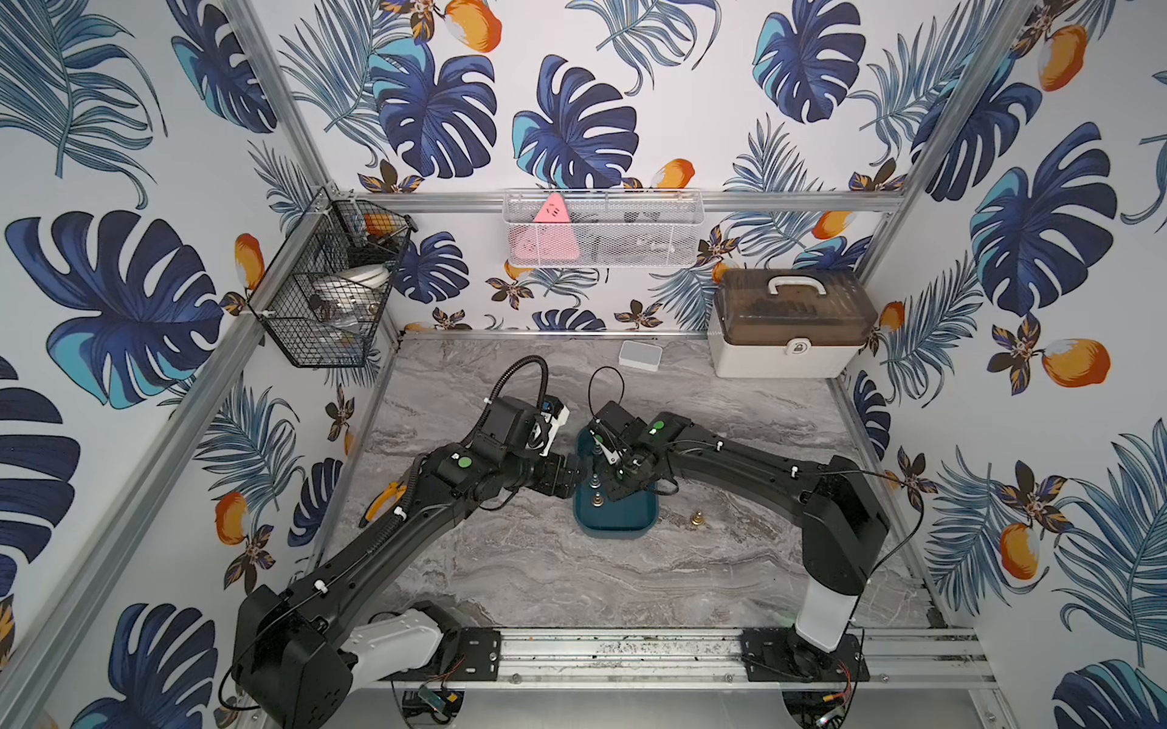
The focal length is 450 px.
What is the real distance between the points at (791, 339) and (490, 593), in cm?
81.8
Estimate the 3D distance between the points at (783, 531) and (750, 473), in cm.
46.3
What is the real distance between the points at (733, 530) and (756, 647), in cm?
20.6
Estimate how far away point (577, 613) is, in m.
0.808
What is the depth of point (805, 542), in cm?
48.5
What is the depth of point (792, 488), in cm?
49.7
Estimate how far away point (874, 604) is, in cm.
81.4
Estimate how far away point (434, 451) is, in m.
0.572
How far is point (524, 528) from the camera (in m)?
0.905
